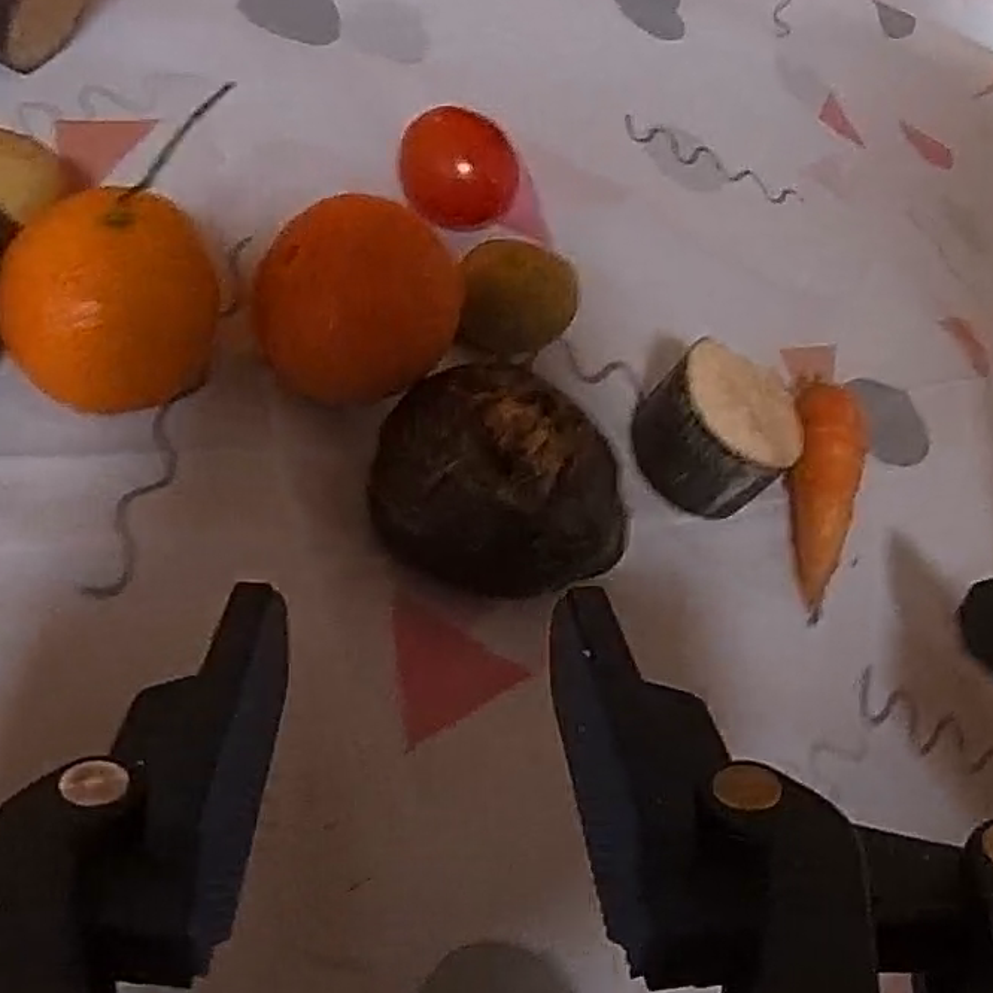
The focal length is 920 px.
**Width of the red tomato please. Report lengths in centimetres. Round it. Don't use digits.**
Three centimetres.

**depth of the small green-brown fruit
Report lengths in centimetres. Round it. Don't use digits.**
Nineteen centimetres.

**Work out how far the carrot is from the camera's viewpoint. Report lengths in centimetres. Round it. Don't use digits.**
Nineteen centimetres.

